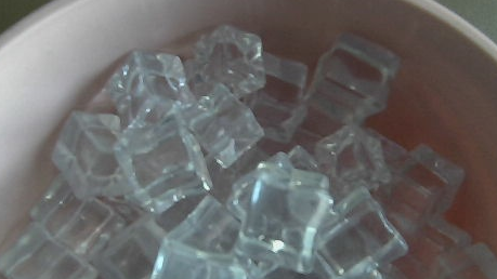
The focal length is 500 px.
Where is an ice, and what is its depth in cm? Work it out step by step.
Pixel: (158, 156)
Edges: (149, 126), (176, 202)
Size in pixels = √((176 - 149)² + (202 - 126)²) = 81 px
Actual size ≈ 2.7 cm
Distance = focal length × actual size / size in pixels = 500 × 2.7 / 81 = 16.7 cm
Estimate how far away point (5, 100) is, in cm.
13.9
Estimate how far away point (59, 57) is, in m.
0.14
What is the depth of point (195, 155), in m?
0.17
